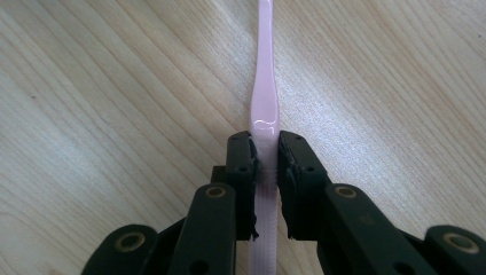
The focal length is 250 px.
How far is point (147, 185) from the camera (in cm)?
12.7
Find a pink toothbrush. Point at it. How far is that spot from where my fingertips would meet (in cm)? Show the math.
Where the fingertips would meet: pixel (262, 156), depth ≈ 11.2 cm
Pink toothbrush: pixel (264, 103), depth ≈ 10.0 cm
Forward = object depth - fingertip depth = 10.0 - 11.2 = -1.2 cm
Right of the fingertips ≈ 0.0 cm
Down from the fingertips ≈ -2.2 cm
Distance = √(forward² + right² + down²) = √((-1.2)² + 0.0² + (-2.2)²) = 2.5 cm
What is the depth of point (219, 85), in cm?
12.5
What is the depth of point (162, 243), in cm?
6.1
